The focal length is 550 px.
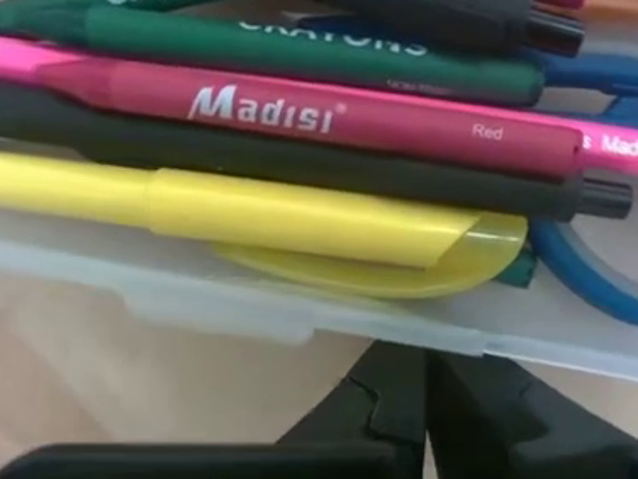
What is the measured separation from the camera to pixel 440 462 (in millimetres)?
88

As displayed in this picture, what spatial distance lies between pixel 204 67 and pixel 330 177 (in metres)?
0.03

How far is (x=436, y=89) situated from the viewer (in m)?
0.08

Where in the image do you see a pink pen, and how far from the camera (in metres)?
(250, 95), 0.084 metres

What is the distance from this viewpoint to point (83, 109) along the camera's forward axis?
0.298 feet

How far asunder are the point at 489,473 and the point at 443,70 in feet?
0.18

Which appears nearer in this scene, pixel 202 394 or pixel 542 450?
pixel 542 450

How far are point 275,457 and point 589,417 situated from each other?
4.4cm

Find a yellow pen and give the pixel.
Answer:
(150, 196)

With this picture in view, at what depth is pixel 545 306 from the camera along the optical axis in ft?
0.34

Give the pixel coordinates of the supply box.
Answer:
(335, 315)

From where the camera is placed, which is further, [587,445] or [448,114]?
[448,114]

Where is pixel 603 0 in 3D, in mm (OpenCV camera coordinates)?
(49, -41, 91)

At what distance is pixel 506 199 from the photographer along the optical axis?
80 millimetres

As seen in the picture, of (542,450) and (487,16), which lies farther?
(487,16)

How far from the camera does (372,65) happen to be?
8.3 centimetres

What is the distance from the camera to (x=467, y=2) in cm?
8.0

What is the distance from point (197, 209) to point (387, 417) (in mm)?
42

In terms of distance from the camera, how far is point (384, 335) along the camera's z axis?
0.326 ft

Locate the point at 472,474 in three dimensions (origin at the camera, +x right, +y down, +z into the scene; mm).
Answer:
(20, 30, 70)
